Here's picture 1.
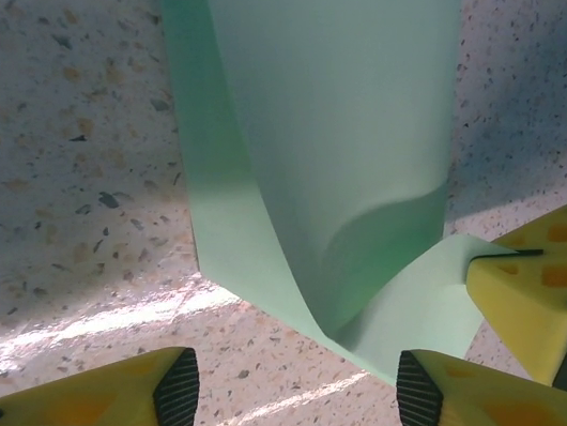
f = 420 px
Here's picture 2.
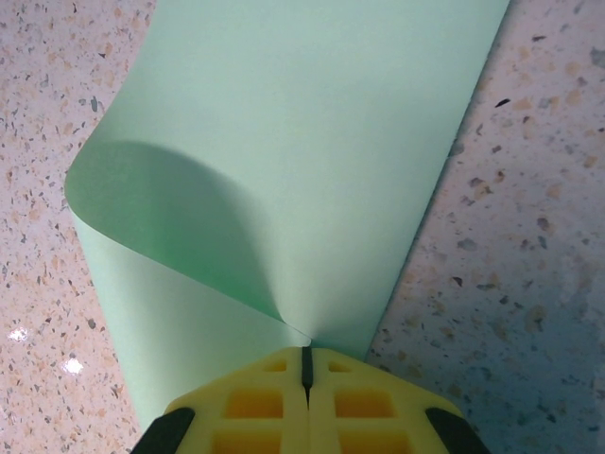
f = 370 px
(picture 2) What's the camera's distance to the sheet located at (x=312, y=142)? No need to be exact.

9 centimeters.

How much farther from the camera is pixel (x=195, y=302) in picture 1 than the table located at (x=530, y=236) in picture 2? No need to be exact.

5 centimeters.

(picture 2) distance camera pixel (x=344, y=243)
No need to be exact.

9 centimeters.

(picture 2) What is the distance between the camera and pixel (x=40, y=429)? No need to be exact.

14 centimeters.

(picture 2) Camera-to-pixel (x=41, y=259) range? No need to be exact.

14 centimeters.

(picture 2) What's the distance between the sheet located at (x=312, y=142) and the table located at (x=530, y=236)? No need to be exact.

5 centimeters.

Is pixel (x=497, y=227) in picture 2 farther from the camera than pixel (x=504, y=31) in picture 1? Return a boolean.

False

